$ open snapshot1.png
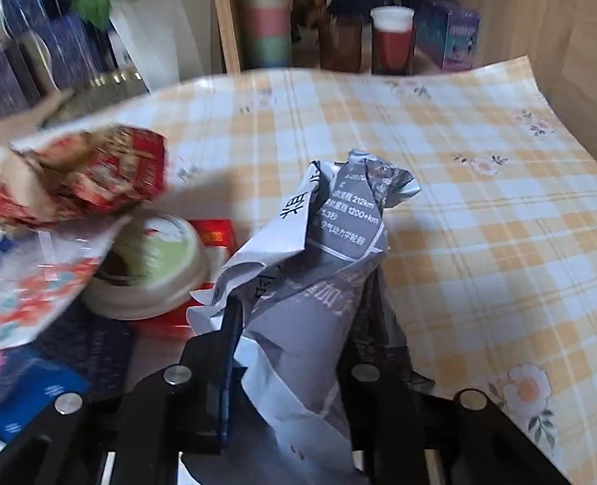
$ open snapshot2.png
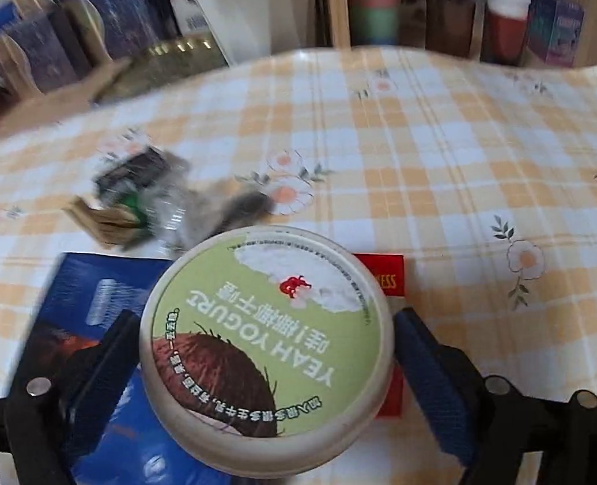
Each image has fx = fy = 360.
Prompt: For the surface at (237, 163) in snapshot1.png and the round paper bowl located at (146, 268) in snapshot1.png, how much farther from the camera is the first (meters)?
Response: 0.147

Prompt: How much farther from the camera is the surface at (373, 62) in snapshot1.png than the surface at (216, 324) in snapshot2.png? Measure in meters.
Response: 0.397

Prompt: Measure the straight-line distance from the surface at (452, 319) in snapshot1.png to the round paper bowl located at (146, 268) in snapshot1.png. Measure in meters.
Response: 0.196

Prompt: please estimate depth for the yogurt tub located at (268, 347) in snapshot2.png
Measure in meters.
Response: 0.099

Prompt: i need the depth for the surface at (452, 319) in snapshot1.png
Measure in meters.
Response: 0.220

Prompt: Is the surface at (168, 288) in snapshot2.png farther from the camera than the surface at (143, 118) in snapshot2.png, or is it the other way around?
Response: surface at (143, 118) in snapshot2.png

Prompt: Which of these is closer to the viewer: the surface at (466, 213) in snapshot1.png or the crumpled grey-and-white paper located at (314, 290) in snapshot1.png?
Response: crumpled grey-and-white paper located at (314, 290) in snapshot1.png

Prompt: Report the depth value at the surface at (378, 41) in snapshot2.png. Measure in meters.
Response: 0.377

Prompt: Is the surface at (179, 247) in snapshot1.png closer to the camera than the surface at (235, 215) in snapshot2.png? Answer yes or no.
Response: Yes.

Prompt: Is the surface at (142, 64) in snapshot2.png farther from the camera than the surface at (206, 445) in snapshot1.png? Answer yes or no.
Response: Yes.

